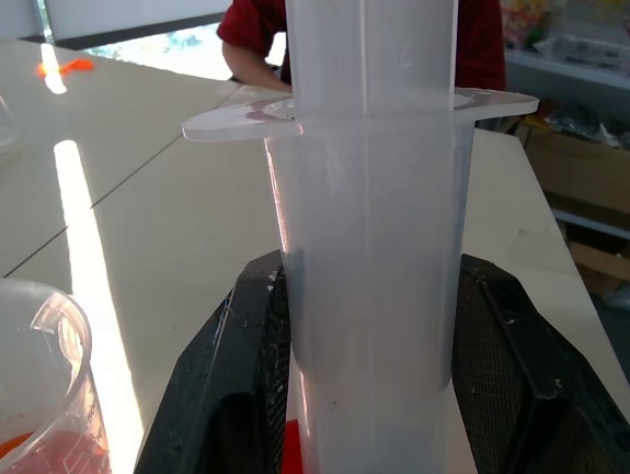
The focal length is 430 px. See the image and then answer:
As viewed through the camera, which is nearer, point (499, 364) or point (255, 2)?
point (499, 364)

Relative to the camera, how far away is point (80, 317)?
6.03 inches

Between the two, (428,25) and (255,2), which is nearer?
(428,25)

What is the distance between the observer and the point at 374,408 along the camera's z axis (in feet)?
0.290

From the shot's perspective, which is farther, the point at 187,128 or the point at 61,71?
the point at 61,71

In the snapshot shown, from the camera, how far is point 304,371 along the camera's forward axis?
92 millimetres

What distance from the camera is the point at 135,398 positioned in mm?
228

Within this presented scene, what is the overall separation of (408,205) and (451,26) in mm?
29

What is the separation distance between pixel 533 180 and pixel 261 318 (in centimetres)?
49.4

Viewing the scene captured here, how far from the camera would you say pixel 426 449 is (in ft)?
0.309

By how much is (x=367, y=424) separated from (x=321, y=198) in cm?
4.9

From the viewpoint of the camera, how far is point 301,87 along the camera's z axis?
2.78 inches

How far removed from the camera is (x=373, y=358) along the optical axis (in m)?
0.084

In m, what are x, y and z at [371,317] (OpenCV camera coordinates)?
(0.011, 0.015, 0.081)

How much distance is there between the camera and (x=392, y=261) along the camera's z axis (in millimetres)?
77

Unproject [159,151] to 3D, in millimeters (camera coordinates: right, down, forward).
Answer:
(-161, -88, 448)

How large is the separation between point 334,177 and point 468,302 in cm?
3.3
